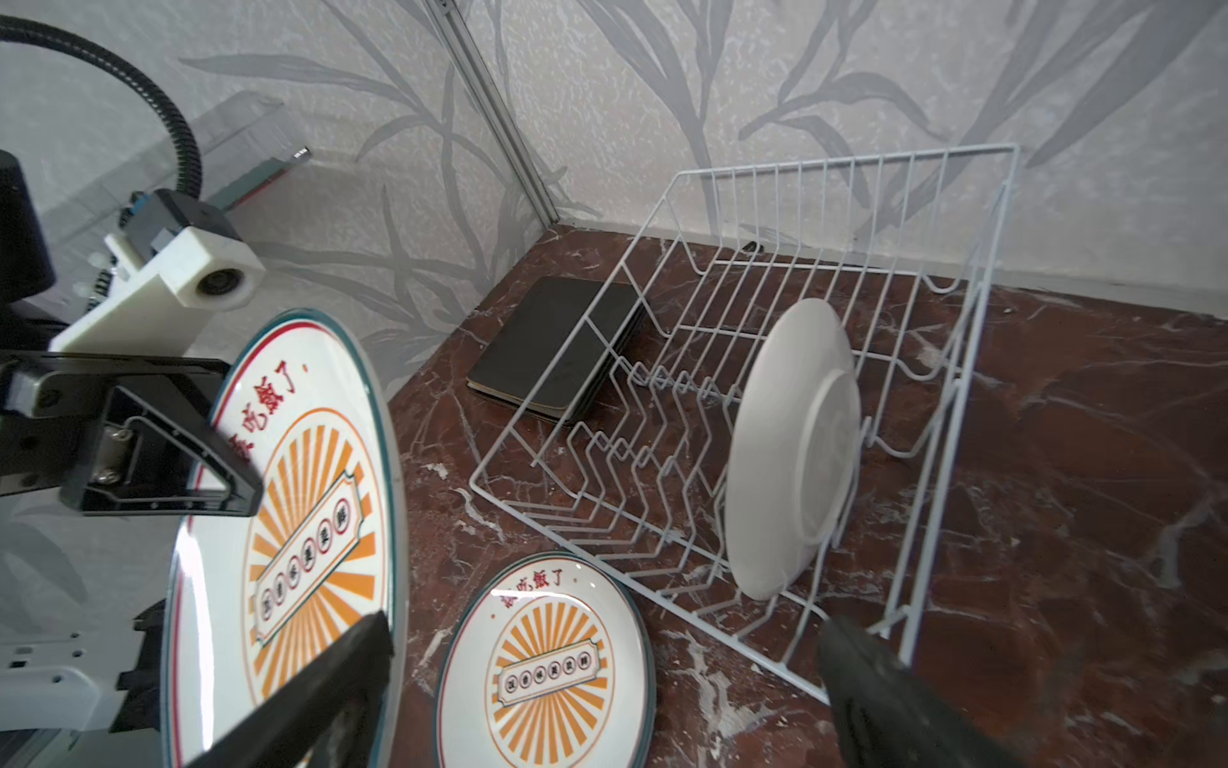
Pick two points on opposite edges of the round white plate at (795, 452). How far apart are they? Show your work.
Physical span ~ 18.8 cm
Edge pixels: (767, 598), (823, 301)
Span in pixels = sqrt((823 - 767)**2 + (598 - 301)**2) = 302 px
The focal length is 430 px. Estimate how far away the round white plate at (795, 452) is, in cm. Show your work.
Distance from the camera = focal length * physical span / span in pixels = 430 * 18.8 / 302 = 26.8 cm
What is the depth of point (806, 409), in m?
0.26
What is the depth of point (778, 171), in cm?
53.8
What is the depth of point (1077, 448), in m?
0.33
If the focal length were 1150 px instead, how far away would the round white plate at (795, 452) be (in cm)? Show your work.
Distance from the camera = focal length * physical span / span in pixels = 1150 * 18.8 / 302 = 71.6 cm
